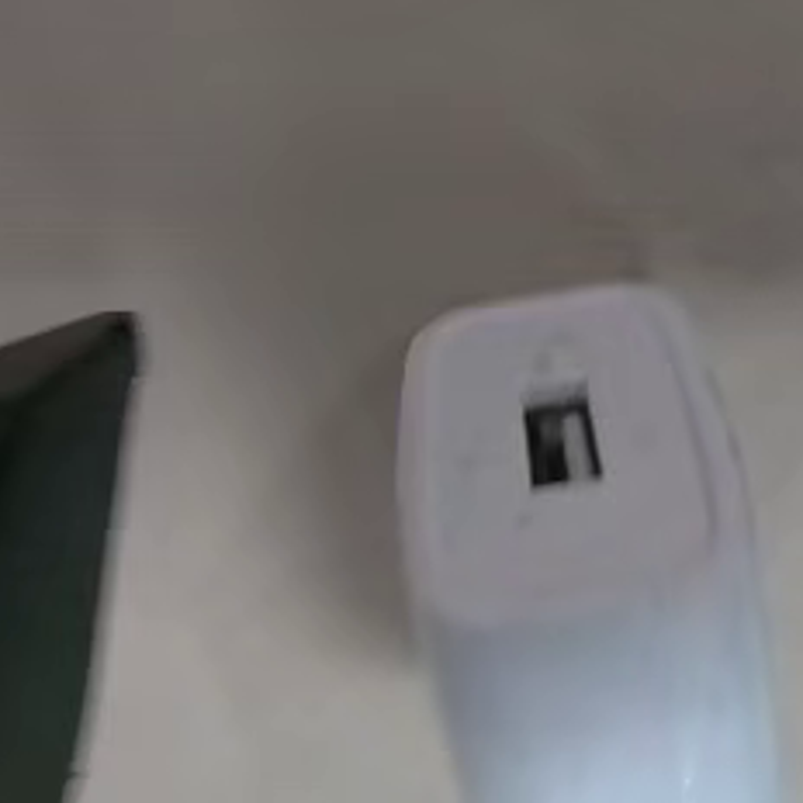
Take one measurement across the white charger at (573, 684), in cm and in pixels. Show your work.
Physical size ≈ 2.1 cm
Opposite edges: (436, 702), (766, 661)
Size in pixels = sqrt((766 - 436)^2 + (702 - 661)^2) = 333 px
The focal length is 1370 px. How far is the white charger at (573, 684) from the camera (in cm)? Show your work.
Distance from the camera = focal length * physical size / size in pixels = 1370 * 2.1 / 333 = 8.6 cm
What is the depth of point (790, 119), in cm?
10.2
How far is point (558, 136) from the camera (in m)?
0.10
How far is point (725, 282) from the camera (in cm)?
10.9
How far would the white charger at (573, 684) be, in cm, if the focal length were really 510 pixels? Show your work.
Distance from the camera = focal length * physical size / size in pixels = 510 * 2.1 / 333 = 3.2 cm
